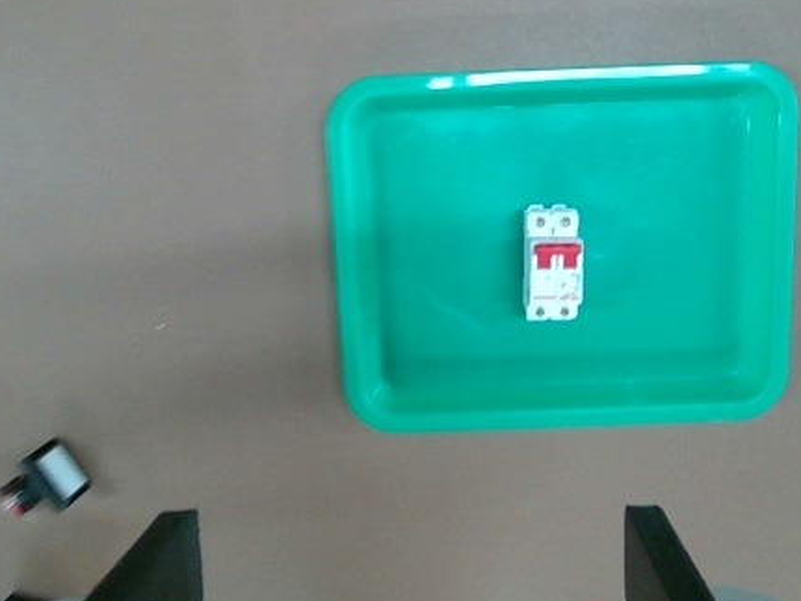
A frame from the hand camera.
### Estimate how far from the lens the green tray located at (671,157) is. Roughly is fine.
About 53 cm.

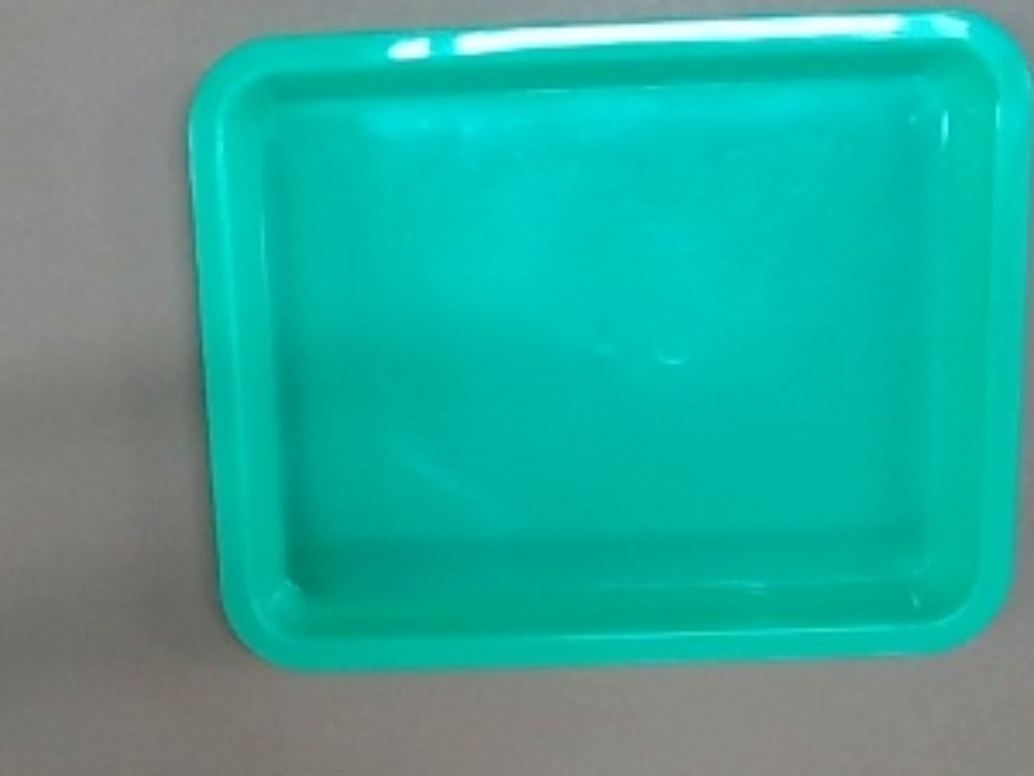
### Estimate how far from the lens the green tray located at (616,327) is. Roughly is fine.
About 56 cm.

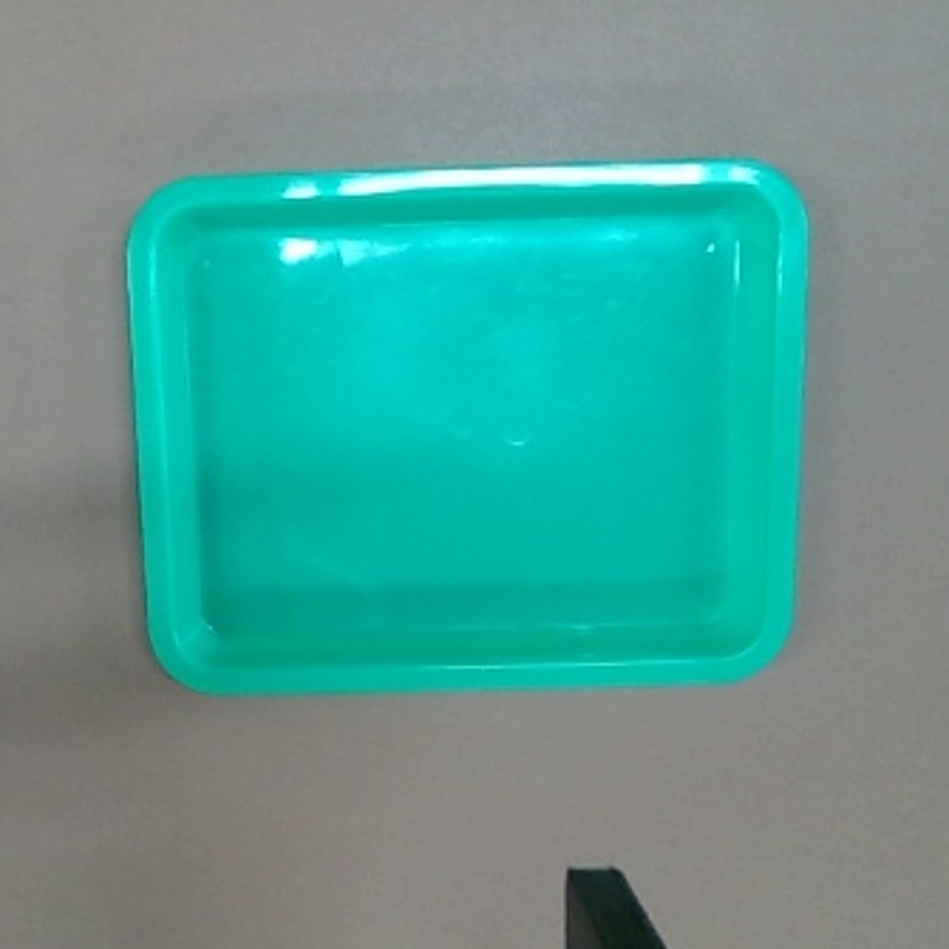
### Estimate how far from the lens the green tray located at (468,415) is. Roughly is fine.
About 57 cm.

